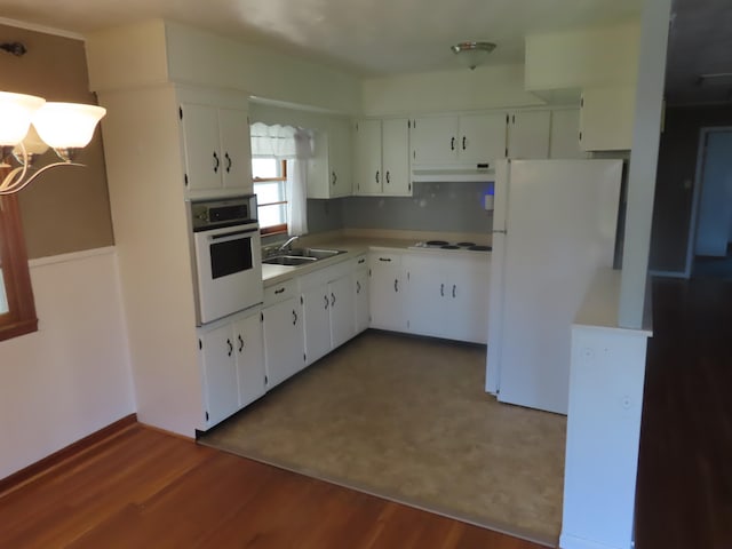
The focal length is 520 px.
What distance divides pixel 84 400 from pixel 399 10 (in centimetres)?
290

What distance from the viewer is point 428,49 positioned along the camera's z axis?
3615 millimetres

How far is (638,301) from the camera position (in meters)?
2.07

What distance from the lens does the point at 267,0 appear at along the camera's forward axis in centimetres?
246

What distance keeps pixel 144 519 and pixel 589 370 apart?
2.21 meters

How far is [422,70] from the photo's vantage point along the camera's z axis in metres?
4.42

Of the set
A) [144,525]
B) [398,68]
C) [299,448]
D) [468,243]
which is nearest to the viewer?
[144,525]

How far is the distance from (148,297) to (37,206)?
788mm

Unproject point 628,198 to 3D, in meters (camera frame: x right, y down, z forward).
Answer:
(1.02, -0.30, 2.03)

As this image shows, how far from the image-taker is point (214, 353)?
3232 mm

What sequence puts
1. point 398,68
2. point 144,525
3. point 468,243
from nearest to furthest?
1. point 144,525
2. point 398,68
3. point 468,243

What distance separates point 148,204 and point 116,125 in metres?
0.50

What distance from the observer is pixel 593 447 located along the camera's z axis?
7.30ft

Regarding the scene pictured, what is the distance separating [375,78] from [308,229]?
60.4 inches

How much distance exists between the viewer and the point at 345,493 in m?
2.74

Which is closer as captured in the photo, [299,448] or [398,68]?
[299,448]

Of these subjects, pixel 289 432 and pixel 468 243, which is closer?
pixel 289 432

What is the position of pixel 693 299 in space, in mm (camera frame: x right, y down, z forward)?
(3953, 297, 6305)

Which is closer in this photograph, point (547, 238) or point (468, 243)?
point (547, 238)

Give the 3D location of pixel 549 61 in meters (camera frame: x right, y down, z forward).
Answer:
(1.17, -1.36, 3.32)

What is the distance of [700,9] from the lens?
107 inches

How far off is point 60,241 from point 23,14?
46.1 inches

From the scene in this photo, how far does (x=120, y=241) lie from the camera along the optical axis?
10.7 feet
